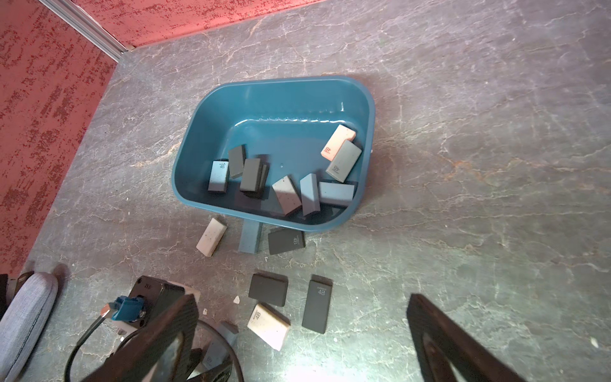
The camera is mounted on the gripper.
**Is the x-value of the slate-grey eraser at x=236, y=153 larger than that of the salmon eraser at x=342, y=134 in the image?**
No

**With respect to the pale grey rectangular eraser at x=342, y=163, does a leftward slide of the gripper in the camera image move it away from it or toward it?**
Away from it

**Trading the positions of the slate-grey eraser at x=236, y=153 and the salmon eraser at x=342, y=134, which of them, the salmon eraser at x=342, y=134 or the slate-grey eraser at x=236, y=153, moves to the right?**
The slate-grey eraser

